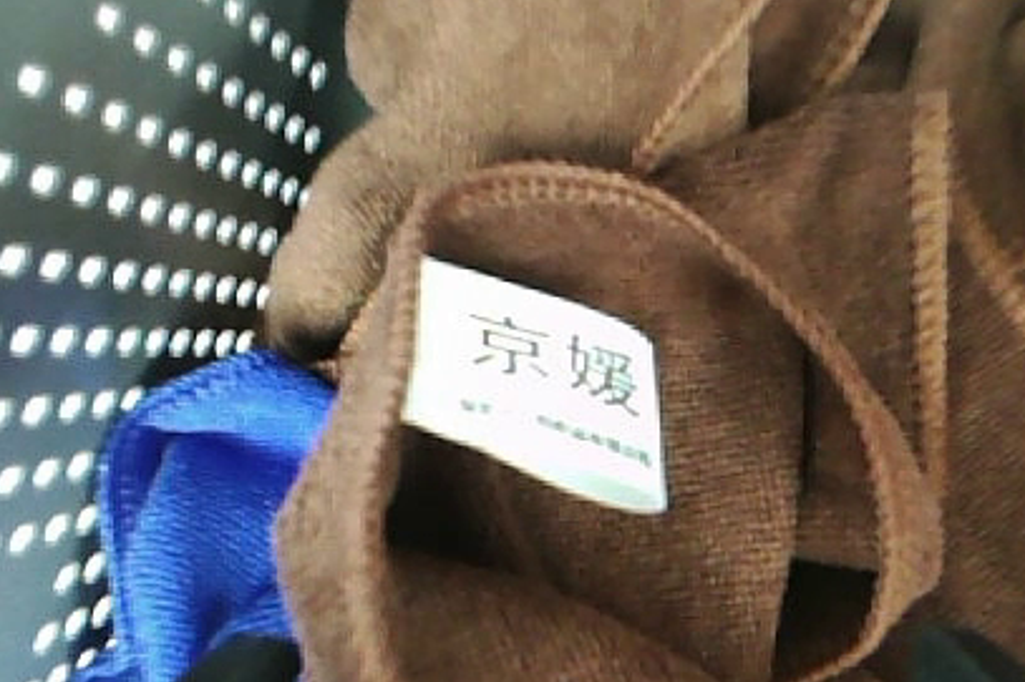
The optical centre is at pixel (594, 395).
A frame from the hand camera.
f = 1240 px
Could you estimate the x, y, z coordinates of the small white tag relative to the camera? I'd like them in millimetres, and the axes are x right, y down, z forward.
(-7, -2, 141)

